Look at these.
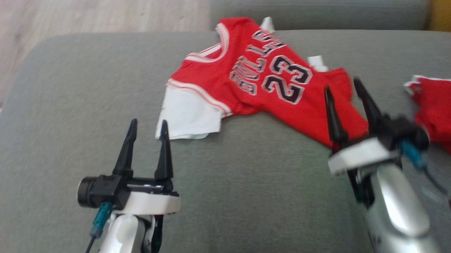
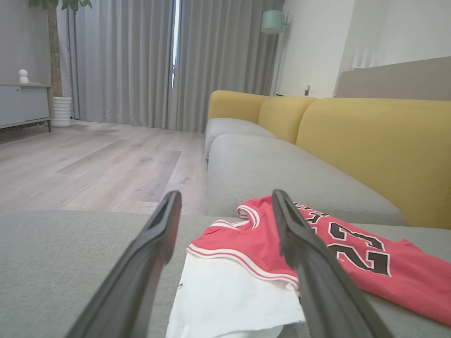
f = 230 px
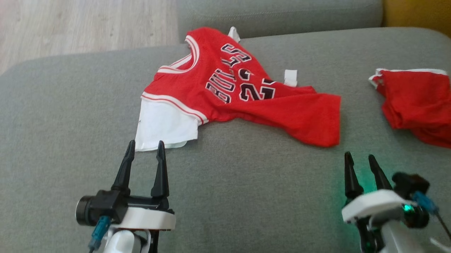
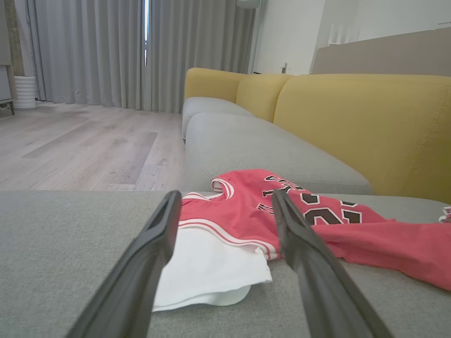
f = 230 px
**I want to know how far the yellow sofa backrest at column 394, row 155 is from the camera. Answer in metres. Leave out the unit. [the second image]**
0.8

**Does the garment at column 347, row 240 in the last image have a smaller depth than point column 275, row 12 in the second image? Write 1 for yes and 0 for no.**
1

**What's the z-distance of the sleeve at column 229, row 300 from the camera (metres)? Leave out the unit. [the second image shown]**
0.2

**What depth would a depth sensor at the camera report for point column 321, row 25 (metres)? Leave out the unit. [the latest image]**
1.7

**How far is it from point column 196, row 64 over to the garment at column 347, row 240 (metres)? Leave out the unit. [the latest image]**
3.5

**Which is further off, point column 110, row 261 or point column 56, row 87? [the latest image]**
point column 56, row 87

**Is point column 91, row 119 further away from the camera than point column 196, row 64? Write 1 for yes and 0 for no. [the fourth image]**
0

